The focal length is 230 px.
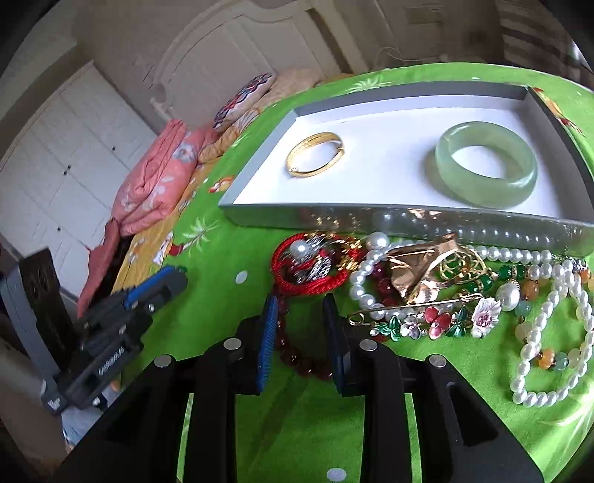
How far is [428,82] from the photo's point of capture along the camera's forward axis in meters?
0.159

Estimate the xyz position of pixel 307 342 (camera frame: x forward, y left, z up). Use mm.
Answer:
(123, -5, -55)

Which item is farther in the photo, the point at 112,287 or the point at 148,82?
the point at 148,82

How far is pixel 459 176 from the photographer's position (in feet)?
0.353

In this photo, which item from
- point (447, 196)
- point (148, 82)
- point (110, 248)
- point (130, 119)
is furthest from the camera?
point (130, 119)

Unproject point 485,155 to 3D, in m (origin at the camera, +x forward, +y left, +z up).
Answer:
(0.118, -0.138, 0.067)

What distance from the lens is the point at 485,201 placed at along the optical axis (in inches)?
3.89

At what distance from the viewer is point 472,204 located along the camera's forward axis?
10.9 centimetres

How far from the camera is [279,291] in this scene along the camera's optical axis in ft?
0.468

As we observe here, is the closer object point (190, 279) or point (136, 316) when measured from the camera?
point (136, 316)

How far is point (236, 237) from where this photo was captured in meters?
0.214

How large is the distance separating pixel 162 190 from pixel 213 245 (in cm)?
84.6

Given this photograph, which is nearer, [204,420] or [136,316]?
[204,420]

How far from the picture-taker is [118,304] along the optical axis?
161 millimetres

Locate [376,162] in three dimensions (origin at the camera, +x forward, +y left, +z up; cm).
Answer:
(17.0, -6.3, 6.7)

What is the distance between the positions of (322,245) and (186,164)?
107.6cm

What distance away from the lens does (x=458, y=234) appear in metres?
0.100

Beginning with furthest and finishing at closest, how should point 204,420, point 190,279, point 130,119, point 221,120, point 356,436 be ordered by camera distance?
point 130,119 > point 221,120 > point 190,279 > point 356,436 > point 204,420

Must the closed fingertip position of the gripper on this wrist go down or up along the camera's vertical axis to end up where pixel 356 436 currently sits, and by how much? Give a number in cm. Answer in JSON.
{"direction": "down", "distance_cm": 5.6}

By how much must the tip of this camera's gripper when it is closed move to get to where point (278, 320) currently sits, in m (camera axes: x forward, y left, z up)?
(0.004, 0.013, -0.008)

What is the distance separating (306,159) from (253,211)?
8.7 cm

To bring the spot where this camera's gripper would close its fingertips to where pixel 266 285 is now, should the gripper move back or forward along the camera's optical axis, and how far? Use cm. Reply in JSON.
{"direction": "forward", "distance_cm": 3.4}

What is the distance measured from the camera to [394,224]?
119mm

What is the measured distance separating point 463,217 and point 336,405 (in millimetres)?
113

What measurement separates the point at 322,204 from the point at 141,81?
2101 mm

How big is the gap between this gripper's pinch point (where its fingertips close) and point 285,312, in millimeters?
13

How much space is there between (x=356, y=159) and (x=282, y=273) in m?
0.118
